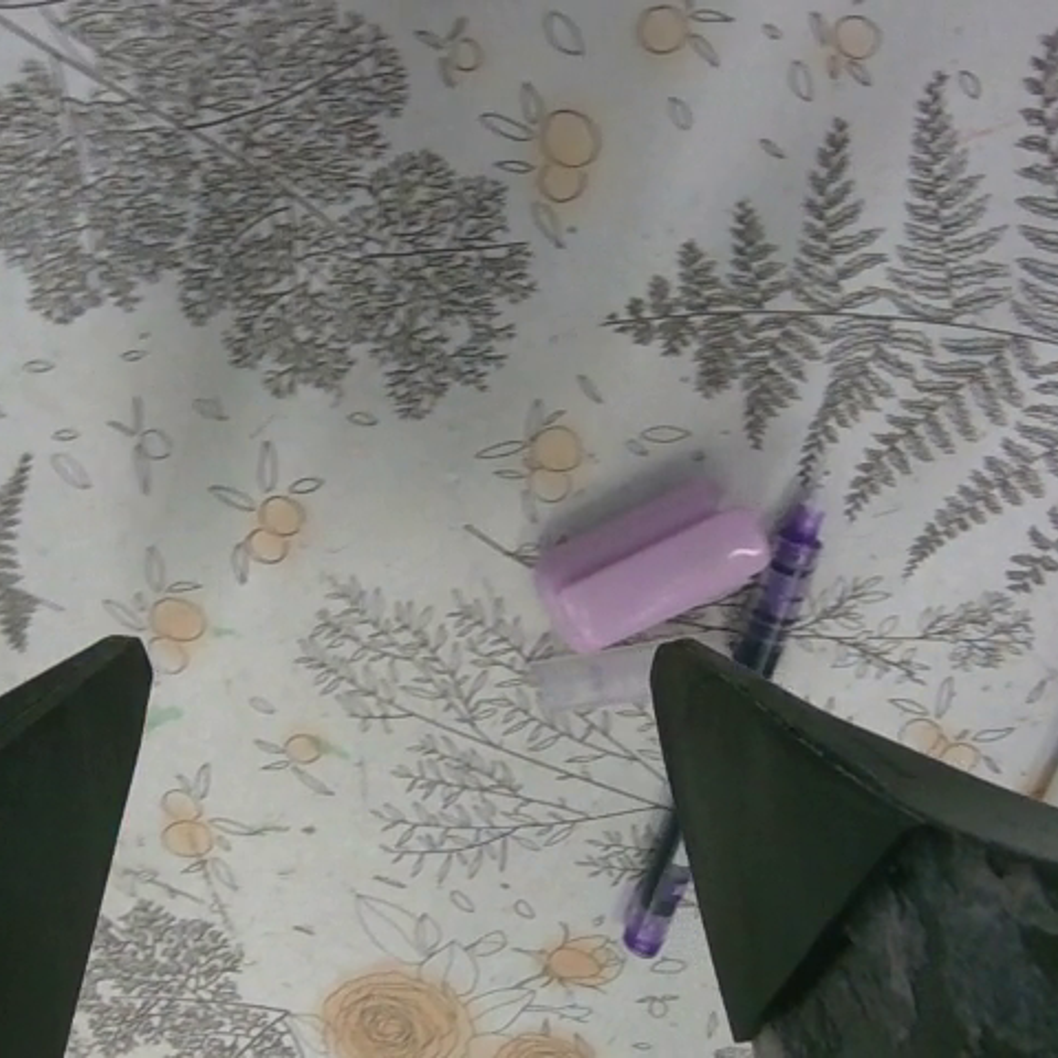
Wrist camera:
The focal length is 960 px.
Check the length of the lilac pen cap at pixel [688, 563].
4.4 cm
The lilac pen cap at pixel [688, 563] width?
2.2 cm
